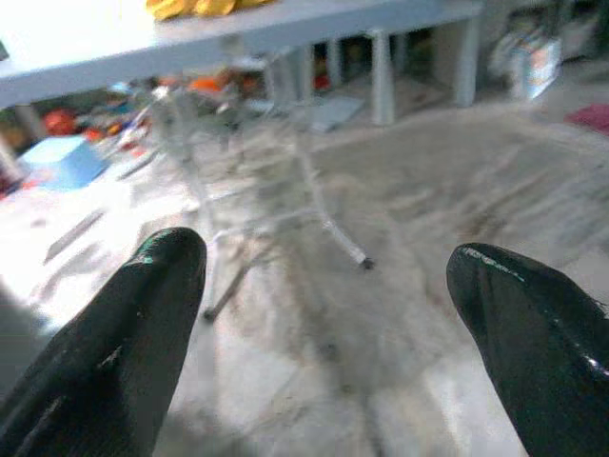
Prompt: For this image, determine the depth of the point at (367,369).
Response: 36.6 inches.

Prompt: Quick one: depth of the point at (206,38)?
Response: I'd say 23.7 inches.

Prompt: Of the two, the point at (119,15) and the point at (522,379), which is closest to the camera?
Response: The closer one is the point at (522,379).

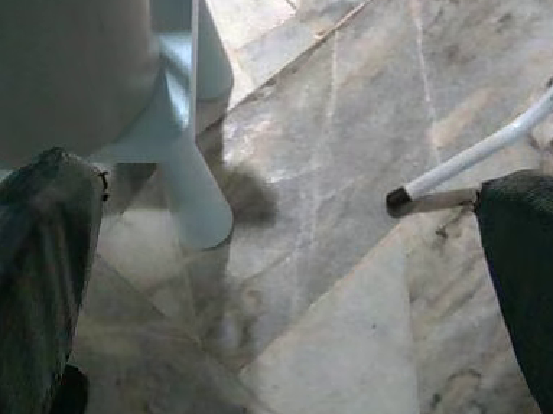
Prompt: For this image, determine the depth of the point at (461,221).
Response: 33.1 inches.

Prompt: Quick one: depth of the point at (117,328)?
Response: I'd say 31.0 inches.

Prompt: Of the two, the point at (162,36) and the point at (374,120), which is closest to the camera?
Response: The closer one is the point at (162,36).

